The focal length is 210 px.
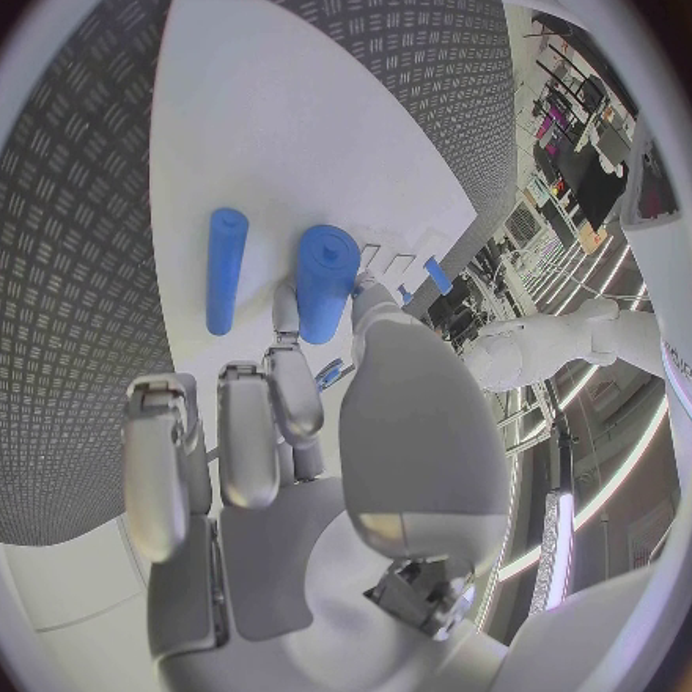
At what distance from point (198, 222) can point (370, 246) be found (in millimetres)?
101

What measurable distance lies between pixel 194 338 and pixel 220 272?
0.06 metres

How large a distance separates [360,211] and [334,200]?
0.03 meters

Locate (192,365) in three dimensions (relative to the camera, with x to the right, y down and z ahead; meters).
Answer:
(-0.104, 0.010, 0.120)

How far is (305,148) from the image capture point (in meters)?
0.07

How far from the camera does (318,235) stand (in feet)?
0.34

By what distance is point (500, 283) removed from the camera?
0.67m

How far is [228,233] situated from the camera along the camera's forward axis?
0.06 m

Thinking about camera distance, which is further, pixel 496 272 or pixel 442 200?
pixel 496 272

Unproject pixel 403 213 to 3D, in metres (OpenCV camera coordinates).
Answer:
(0.046, -0.083, 0.152)

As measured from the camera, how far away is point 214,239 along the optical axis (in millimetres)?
62

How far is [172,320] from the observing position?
0.277 ft

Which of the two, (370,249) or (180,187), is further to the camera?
(370,249)

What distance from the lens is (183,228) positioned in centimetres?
6.1

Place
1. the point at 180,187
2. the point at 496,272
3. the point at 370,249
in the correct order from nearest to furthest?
the point at 180,187 < the point at 370,249 < the point at 496,272

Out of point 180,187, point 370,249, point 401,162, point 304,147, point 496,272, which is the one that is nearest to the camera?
point 180,187

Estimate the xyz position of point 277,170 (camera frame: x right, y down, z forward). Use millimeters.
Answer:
(-26, -57, 71)

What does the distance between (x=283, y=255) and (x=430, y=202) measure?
13.9 centimetres

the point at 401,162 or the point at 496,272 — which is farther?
the point at 496,272

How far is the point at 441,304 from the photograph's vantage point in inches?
74.75

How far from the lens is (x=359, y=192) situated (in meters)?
0.11

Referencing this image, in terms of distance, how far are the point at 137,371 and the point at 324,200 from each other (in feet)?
0.44
